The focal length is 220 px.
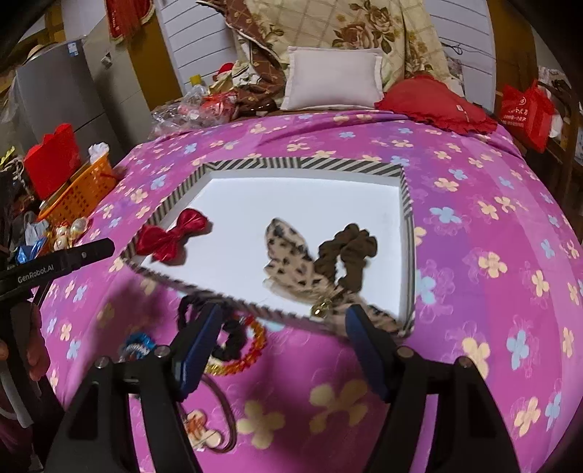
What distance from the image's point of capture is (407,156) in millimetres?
328

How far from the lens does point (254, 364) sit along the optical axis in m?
0.162

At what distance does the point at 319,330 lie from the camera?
0.159 metres

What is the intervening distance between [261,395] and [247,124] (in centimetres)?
68.4

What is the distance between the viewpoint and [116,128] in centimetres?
120.8

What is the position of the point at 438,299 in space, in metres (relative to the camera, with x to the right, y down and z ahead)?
(0.142, 0.045, 0.161)

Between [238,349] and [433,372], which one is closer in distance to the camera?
[433,372]

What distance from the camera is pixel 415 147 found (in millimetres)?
348

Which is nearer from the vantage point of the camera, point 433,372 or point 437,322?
point 433,372

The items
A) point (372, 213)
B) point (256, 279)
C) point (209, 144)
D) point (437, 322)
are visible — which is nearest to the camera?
point (437, 322)

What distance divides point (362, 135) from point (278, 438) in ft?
1.686

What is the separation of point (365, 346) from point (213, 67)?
134.7 cm

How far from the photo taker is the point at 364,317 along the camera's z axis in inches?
3.81

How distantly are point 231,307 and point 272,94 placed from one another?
34.51 inches

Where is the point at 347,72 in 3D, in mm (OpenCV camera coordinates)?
(256, -683, 635)

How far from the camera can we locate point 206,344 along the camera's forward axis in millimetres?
86

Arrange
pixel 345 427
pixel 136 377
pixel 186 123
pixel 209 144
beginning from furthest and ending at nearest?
pixel 186 123 > pixel 209 144 > pixel 345 427 > pixel 136 377

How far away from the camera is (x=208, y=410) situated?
0.454 feet

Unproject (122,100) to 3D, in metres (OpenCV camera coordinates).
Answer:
(-1.215, -1.133, 1.084)

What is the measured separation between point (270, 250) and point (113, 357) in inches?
8.72

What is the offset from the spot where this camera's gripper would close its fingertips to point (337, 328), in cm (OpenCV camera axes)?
(3.7, 1.7, 1.3)

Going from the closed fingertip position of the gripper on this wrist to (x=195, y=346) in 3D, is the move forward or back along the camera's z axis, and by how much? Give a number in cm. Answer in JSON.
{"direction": "back", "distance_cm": 5.2}

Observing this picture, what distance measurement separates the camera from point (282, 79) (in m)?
0.749

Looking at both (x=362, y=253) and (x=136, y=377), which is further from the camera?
(x=362, y=253)

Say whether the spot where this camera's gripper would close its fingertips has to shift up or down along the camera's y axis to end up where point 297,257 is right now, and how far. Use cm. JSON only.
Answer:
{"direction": "up", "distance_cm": 3.0}

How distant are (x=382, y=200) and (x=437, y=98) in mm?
526

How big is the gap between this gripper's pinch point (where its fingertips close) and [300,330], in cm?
5.7
